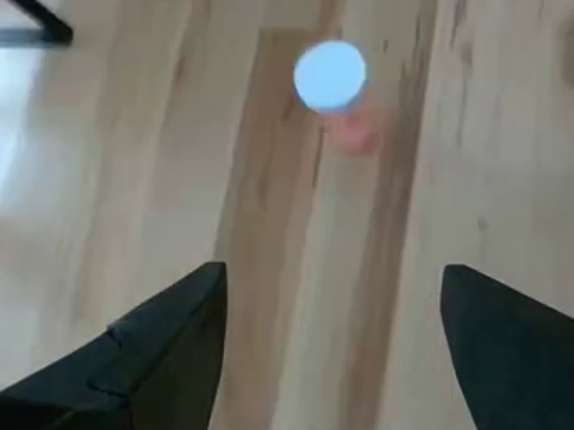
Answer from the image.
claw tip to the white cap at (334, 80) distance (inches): 4
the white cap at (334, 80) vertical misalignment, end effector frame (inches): up by 1
